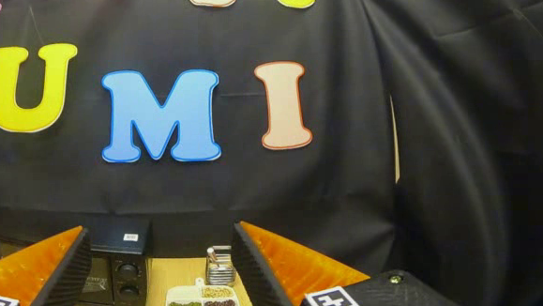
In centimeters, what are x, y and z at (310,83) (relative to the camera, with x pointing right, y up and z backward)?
(14.4, 25.9, -100.9)

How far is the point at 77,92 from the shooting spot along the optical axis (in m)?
0.73

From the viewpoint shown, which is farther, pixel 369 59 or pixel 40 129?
pixel 369 59

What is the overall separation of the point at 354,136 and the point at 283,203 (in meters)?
0.35

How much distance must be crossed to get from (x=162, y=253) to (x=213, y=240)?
0.16 meters

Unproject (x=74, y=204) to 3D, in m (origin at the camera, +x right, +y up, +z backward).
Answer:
(-0.555, -0.195, -0.736)

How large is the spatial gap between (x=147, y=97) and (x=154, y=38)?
0.22 m

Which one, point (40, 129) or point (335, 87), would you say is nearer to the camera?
point (40, 129)

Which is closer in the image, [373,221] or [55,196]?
[55,196]

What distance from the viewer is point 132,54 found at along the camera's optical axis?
2.622ft

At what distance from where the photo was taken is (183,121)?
851 millimetres

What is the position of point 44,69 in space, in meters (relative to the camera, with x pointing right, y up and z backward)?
(-0.679, 0.279, -0.688)

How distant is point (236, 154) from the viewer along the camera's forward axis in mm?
917

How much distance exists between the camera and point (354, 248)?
3.400 ft

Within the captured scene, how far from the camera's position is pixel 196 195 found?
34.33 inches

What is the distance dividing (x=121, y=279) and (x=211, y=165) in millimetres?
480

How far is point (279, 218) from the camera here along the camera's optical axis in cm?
96.2

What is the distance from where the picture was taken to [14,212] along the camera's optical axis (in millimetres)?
658

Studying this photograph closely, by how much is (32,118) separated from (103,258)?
0.56 m

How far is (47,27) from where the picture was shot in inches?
26.93

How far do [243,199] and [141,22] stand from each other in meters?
0.72
